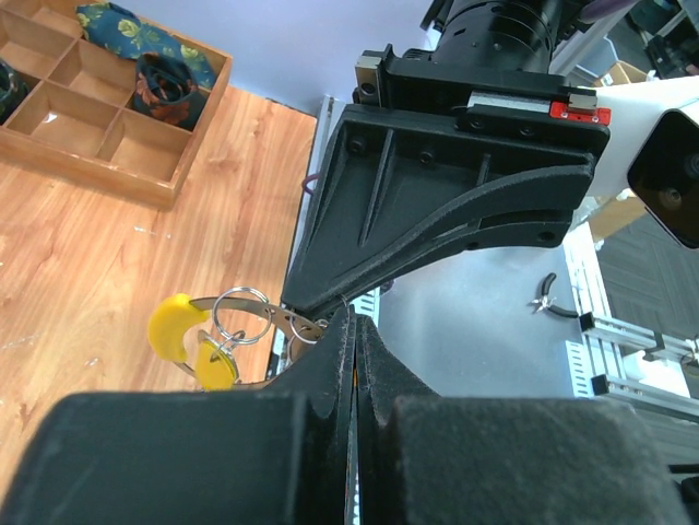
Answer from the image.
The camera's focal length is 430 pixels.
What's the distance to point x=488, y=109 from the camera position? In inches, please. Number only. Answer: 6.0
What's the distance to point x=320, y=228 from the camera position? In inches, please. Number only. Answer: 6.7
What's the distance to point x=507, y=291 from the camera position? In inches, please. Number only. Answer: 27.4
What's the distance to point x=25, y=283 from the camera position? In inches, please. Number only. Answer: 16.7
